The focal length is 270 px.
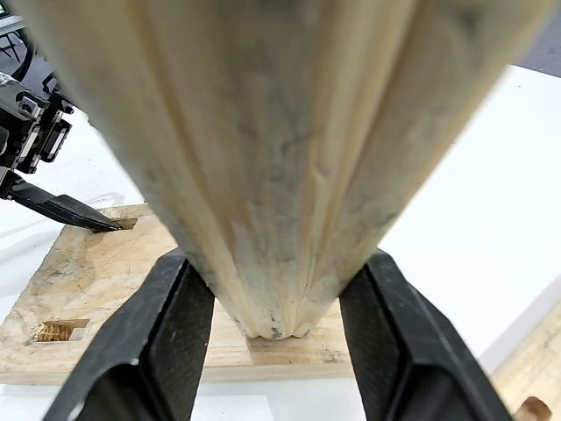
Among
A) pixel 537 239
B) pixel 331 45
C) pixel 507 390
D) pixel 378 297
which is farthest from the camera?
pixel 537 239

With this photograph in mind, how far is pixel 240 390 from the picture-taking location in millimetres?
144

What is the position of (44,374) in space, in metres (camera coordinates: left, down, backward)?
(0.134, 0.085, -0.151)

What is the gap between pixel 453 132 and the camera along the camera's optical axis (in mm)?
43

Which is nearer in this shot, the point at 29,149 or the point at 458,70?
the point at 458,70

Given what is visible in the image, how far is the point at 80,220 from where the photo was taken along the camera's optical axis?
21.6 cm

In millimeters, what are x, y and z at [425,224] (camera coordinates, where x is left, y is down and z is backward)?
(-105, -1, -190)

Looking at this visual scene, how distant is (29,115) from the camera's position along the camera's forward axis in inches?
7.16

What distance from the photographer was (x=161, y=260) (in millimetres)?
72

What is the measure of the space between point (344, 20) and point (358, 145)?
1.8cm

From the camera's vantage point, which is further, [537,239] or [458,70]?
[537,239]

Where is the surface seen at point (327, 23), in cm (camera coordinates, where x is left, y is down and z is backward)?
(-0.6, -2.3, -3.1)

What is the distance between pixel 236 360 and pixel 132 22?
0.430ft

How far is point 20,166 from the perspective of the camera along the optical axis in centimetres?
19.7

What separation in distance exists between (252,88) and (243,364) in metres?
0.125

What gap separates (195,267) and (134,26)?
51mm

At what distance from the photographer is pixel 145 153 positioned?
0.144 feet

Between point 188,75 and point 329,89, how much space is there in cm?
1.9

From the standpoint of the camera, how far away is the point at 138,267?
18.8cm

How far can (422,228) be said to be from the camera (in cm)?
18.9

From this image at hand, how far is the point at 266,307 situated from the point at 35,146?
226 mm

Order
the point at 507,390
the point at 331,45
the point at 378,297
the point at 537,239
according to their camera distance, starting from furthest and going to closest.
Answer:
the point at 537,239, the point at 507,390, the point at 378,297, the point at 331,45

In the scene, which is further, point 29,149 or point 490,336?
point 29,149
